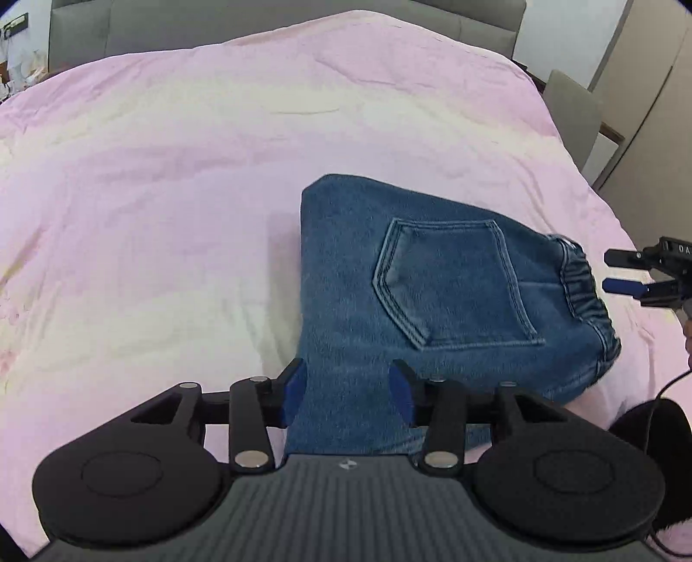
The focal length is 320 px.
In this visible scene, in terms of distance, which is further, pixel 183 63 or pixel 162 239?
pixel 183 63

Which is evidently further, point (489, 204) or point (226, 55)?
point (226, 55)

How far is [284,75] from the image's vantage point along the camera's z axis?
24.38 inches

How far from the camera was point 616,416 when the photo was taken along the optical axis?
294mm

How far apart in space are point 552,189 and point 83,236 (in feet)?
2.808

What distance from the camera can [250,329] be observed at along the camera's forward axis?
26.9cm

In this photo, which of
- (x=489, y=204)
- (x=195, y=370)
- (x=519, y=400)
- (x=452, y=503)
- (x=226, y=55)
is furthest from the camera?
(x=226, y=55)

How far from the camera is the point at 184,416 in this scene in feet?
0.249

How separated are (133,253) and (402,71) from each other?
0.875 metres

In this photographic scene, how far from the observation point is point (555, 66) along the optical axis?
1.349m

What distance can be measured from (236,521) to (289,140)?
508 millimetres

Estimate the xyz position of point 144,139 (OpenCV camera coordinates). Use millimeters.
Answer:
(-335, -240, 402)

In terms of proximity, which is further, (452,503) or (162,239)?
(162,239)

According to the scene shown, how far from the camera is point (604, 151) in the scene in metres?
1.459

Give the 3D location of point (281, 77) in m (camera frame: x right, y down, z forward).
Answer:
(-0.161, -0.479, 0.612)

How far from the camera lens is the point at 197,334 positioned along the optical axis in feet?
0.830

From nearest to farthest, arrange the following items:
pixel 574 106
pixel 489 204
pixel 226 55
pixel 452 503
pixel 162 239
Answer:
pixel 452 503 < pixel 162 239 < pixel 489 204 < pixel 226 55 < pixel 574 106

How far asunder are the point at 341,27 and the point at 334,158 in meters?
0.827

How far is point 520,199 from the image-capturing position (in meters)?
0.533

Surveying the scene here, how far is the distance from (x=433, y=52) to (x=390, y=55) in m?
0.172

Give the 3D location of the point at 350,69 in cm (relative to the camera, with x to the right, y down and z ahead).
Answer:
(-0.5, -58.5, 72.4)

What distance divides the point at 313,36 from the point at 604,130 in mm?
1685

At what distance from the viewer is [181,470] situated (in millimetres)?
52
